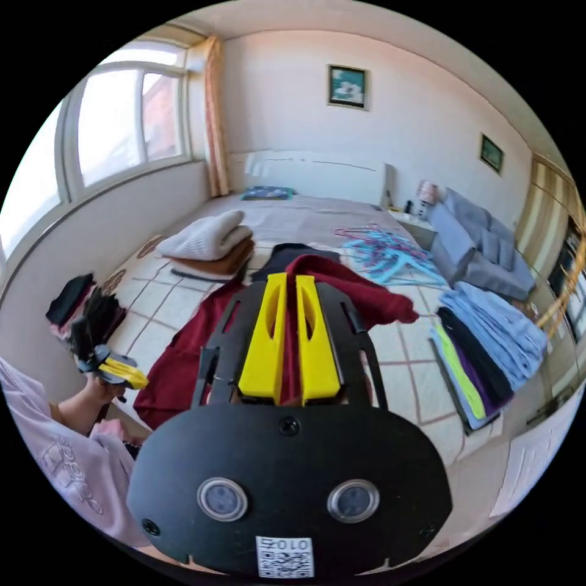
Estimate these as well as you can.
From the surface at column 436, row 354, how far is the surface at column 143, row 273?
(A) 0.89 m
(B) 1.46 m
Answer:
(B)
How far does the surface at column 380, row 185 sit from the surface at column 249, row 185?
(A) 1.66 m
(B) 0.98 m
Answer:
(A)
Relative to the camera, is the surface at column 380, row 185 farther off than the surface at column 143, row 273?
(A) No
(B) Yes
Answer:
(B)
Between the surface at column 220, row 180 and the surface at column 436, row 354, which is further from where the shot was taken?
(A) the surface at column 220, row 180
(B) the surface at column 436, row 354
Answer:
(A)
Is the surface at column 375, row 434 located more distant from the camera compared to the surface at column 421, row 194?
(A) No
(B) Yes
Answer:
(A)
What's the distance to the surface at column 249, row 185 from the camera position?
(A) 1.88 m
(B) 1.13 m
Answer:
(A)
